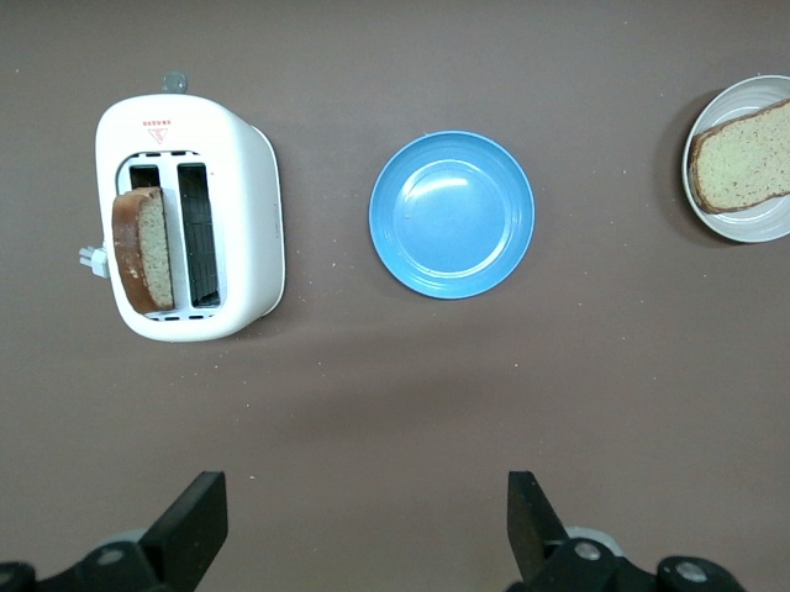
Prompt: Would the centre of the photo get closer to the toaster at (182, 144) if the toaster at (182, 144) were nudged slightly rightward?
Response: yes

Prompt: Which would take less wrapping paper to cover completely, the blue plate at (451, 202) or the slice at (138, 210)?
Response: the slice

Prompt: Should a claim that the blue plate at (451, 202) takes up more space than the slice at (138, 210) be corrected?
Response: no

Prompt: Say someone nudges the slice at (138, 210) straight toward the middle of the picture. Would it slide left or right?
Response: right

